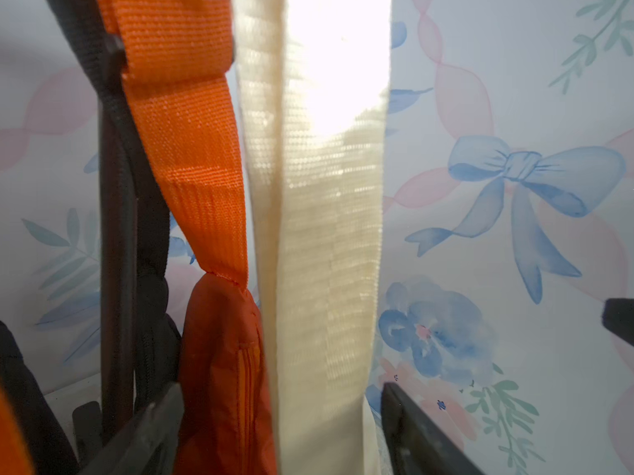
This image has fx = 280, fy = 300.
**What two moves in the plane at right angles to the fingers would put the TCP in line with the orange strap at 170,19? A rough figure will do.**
Left 3 centimeters / up 10 centimeters

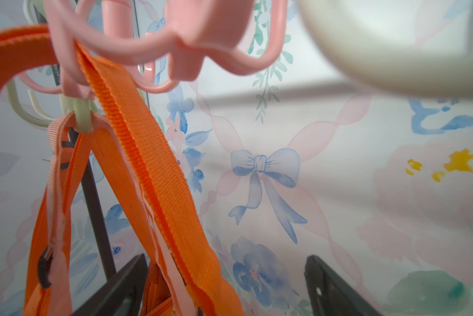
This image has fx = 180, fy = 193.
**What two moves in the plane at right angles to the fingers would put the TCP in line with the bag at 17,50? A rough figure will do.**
Left 8 centimeters / up 9 centimeters

